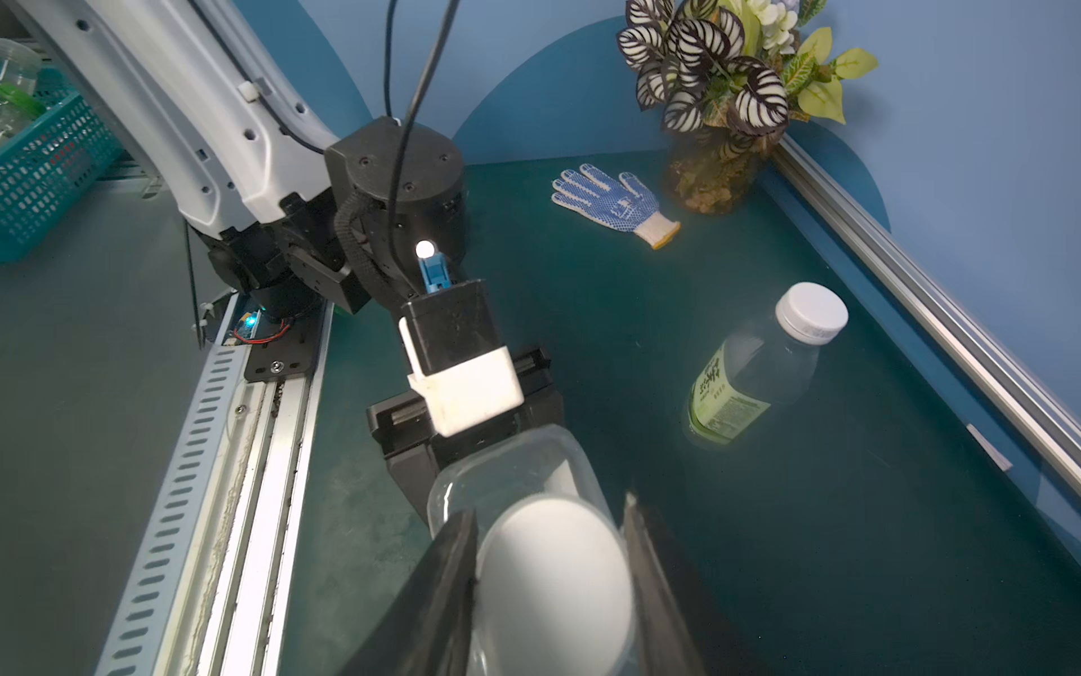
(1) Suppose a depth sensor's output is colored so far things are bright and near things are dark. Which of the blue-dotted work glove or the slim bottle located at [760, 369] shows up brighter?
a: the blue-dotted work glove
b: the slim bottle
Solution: a
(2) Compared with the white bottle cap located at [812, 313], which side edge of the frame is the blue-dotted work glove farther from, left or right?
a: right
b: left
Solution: a
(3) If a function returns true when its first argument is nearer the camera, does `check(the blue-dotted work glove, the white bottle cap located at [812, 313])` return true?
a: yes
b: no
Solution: b
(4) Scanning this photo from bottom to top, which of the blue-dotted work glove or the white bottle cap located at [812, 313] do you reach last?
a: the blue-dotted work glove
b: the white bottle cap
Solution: a
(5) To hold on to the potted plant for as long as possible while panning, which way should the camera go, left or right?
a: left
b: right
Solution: b
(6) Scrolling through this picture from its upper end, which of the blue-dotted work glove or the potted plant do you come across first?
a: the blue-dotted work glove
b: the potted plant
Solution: b
